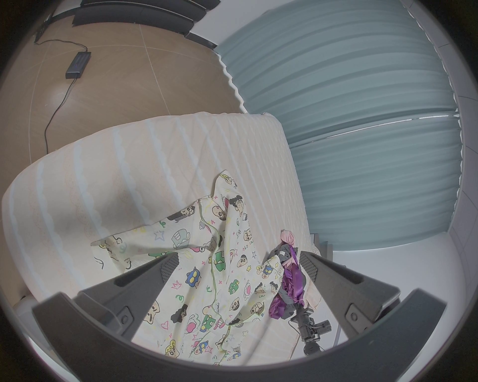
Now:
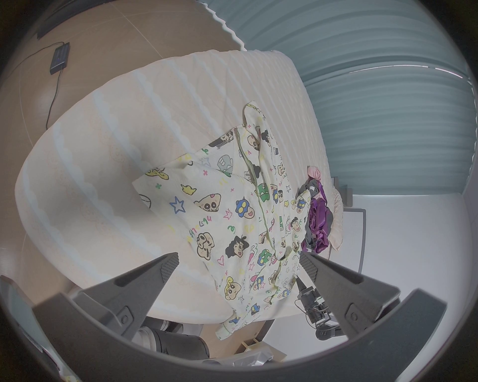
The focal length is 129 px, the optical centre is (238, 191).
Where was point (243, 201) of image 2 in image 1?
[195, 271]
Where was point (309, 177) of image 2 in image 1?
[282, 242]
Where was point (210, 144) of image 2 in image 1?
[169, 217]
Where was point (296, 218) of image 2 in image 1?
[261, 283]
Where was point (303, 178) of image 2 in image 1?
[274, 243]
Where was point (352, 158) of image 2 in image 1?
[333, 216]
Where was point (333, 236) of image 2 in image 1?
[311, 295]
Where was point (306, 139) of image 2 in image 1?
[283, 202]
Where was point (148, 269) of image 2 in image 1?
on the gripper
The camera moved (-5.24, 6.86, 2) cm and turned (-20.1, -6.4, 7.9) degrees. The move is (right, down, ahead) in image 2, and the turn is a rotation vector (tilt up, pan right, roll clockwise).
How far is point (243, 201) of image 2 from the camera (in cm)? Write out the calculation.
Match in image 1: (195, 271)
Lens distortion: too large to triangulate
Depth: about 27.4 cm
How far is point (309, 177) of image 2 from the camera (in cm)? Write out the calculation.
Match in image 1: (282, 242)
Lens distortion: too large to triangulate
Depth: about 63.1 cm
